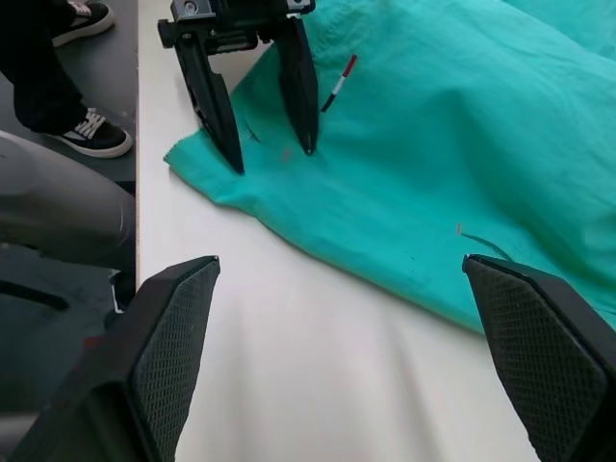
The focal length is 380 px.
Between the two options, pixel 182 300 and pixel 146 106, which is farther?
pixel 146 106

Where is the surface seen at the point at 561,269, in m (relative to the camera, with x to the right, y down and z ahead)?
(0.131, 0.019, 0.191)

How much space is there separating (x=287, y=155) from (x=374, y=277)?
0.082 meters

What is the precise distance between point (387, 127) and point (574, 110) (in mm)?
88

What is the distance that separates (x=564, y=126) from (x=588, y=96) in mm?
20

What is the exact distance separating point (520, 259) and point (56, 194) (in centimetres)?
33.2

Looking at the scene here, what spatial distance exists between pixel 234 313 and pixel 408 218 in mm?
101

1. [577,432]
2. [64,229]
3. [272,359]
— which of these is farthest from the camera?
[64,229]

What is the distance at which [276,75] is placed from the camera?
0.220 meters

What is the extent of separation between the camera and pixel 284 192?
0.195 metres

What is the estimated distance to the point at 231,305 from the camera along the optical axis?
6.63 inches

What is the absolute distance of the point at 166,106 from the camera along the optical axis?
0.204 m

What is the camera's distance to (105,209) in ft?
1.145

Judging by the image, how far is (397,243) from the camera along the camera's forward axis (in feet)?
0.621

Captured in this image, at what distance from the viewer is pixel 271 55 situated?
0.219 m

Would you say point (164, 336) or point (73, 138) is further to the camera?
point (73, 138)

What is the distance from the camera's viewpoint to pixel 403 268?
18.1 centimetres

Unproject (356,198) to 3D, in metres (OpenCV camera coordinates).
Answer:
(0.028, -0.017, 0.201)

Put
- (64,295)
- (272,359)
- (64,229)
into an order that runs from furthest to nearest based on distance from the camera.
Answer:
(64,295)
(64,229)
(272,359)

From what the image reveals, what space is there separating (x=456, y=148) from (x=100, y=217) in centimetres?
30.6

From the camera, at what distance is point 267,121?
217 mm

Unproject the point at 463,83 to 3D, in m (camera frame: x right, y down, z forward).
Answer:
(0.080, -0.074, 0.188)

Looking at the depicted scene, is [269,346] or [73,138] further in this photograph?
[73,138]
